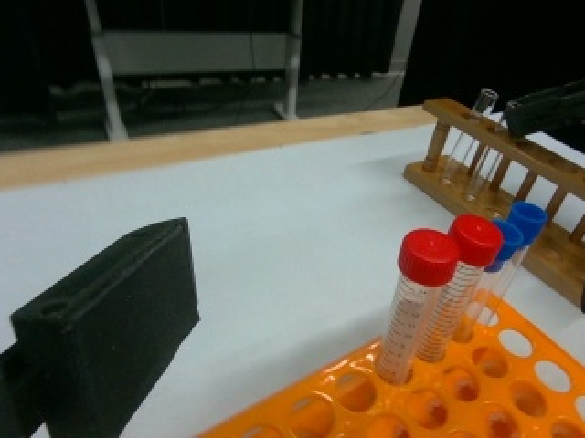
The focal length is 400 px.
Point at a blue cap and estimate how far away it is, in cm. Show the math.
Location: (527, 216)
Edges: (512, 205), (539, 232)
Size in pixels = sqrt((539 - 512)^2 + (232 - 205)^2) = 38 px
Real size: about 1.7 cm
Depth = focal length * real size / size in pixels = 400 * 1.7 / 38 = 17.9 cm
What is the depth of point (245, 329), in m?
0.243
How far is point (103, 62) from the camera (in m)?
1.379
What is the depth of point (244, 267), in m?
0.284
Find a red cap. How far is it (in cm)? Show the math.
Location: (426, 260)
Edges: (400, 250), (455, 264)
Size in pixels = sqrt((455 - 400)^2 + (264 - 250)^2) = 57 px
Real size: about 1.9 cm
Depth = focal length * real size / size in pixels = 400 * 1.9 / 57 = 13.3 cm
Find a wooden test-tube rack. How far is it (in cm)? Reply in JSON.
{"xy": [556, 260], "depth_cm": 32.5}
